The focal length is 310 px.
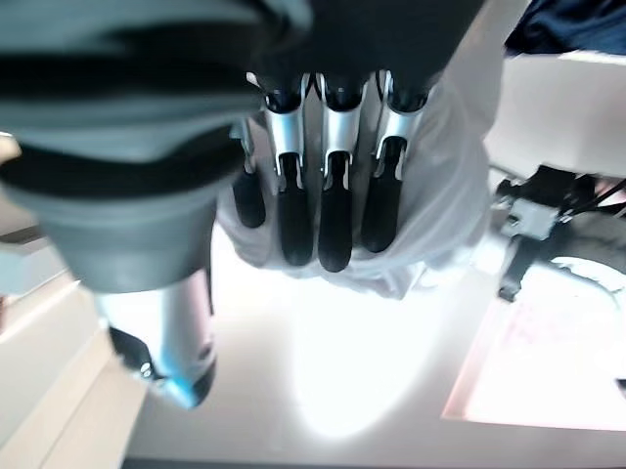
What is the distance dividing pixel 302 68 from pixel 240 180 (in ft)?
0.217

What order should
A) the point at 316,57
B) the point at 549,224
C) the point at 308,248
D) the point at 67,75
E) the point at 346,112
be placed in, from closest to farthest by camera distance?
the point at 67,75 < the point at 316,57 < the point at 346,112 < the point at 308,248 < the point at 549,224

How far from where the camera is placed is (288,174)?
0.415 feet

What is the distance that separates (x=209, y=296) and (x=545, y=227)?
12.21 inches

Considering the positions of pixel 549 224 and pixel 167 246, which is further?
pixel 549 224

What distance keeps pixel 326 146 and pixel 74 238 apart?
0.289ft

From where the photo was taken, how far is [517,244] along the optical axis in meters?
0.293

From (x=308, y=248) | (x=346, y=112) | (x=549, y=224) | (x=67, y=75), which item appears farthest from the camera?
(x=549, y=224)

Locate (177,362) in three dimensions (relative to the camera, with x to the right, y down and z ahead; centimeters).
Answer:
(-4.0, 3.8, 10.4)

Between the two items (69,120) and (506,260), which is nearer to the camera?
(69,120)

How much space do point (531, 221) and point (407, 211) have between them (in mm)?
225

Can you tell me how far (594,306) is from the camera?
10.92 inches

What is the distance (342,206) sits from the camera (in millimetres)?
122

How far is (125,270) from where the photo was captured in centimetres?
7.3

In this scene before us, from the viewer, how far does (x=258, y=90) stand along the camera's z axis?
6.2 centimetres

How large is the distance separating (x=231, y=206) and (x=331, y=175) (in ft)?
0.171

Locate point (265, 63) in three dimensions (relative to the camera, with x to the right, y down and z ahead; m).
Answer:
(-0.007, -0.041, 0.069)

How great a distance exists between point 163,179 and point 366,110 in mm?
92

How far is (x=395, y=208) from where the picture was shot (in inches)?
4.91

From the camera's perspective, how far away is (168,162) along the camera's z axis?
0.060m

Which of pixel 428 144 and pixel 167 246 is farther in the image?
pixel 428 144

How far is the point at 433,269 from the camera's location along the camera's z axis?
0.178m

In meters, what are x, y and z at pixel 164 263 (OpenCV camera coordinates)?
(-0.032, 0.003, 0.075)
